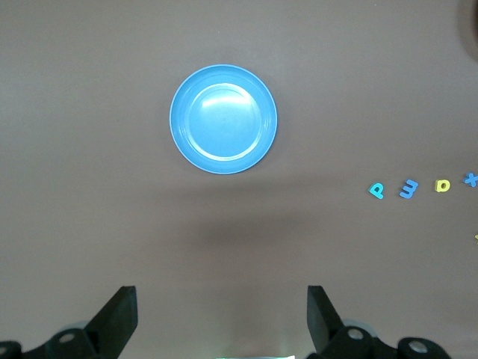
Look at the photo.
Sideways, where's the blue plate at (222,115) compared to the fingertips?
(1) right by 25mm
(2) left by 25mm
(2)
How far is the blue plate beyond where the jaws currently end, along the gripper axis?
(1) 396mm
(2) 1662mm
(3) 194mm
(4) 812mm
(1)
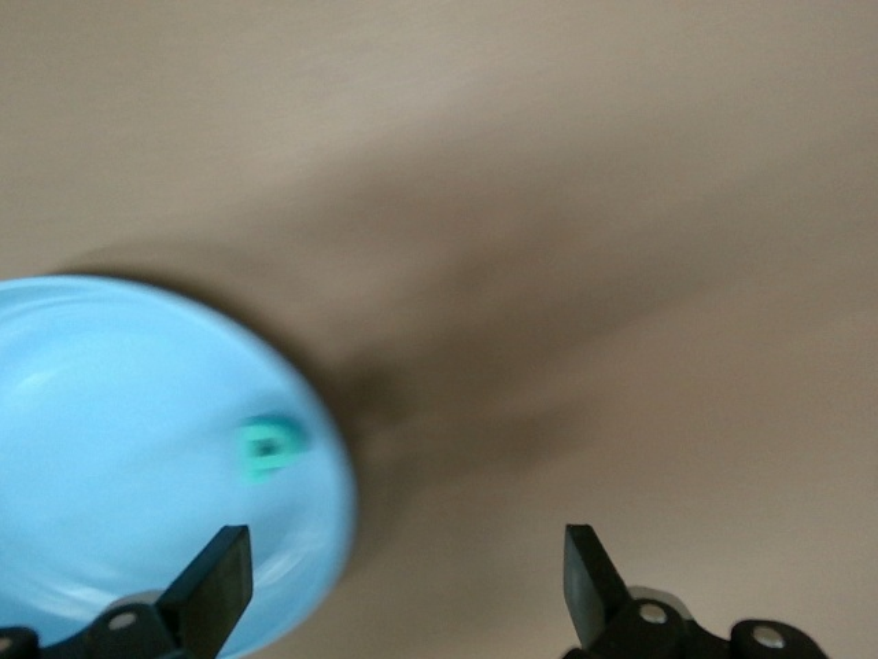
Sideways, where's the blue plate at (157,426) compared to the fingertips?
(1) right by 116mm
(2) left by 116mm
(2)
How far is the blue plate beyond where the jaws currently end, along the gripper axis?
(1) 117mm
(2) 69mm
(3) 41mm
(2)
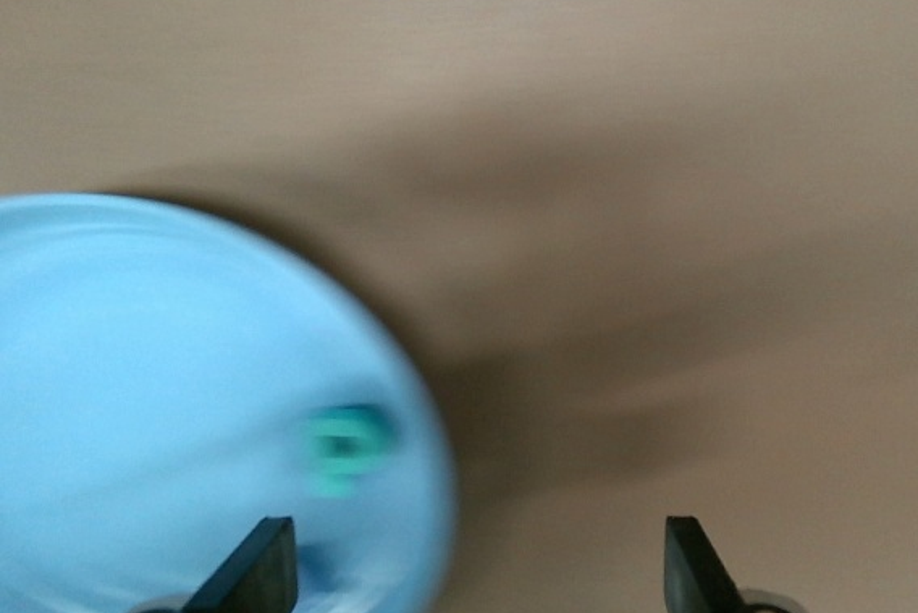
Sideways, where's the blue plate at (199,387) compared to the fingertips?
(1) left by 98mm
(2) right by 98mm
(1)
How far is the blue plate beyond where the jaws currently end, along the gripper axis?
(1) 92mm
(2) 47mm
(2)
